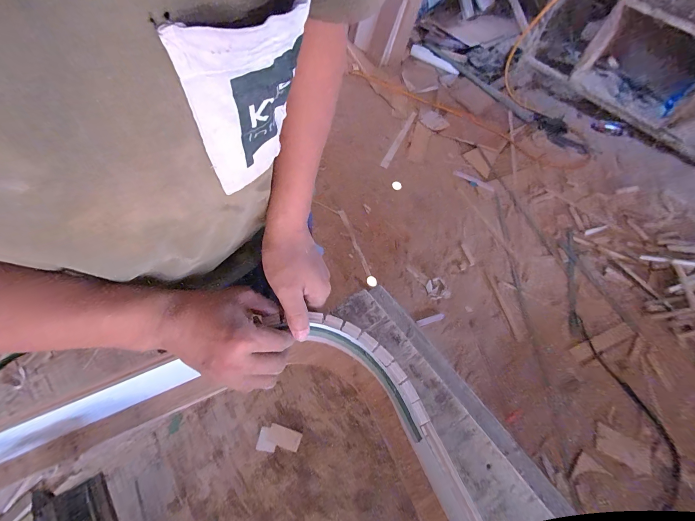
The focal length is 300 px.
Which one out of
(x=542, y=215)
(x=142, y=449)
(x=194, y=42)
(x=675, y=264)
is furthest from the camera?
(x=542, y=215)

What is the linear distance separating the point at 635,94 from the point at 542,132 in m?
0.38

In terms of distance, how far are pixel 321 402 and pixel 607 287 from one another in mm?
1462

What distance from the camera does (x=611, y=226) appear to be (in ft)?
4.52

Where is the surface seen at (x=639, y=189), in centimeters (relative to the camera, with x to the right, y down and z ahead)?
(138.2, -33.5, 139.9)

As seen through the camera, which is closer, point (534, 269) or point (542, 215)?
point (534, 269)

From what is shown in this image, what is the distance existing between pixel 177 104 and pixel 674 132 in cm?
195.2

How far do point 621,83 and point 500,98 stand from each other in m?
0.55

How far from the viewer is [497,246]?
1.42 metres

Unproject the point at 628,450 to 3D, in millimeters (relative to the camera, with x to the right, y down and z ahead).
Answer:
(957, 647, 1007)

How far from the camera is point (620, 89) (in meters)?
1.42

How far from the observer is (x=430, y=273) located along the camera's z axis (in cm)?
138.1

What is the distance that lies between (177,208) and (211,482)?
0.33 metres

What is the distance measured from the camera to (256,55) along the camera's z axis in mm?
167

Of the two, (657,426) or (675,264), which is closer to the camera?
(657,426)

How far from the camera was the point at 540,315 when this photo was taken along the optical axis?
4.207ft

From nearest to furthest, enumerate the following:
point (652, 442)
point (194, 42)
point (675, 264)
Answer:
point (194, 42) < point (652, 442) < point (675, 264)

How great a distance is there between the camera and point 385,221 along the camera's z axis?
1526mm

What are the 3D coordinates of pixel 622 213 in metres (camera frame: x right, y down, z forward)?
(1.323, -0.225, 1.423)

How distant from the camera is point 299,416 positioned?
15.06 inches

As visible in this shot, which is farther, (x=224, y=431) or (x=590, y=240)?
(x=590, y=240)

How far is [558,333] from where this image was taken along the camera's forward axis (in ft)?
4.07

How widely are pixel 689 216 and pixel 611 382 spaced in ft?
3.23
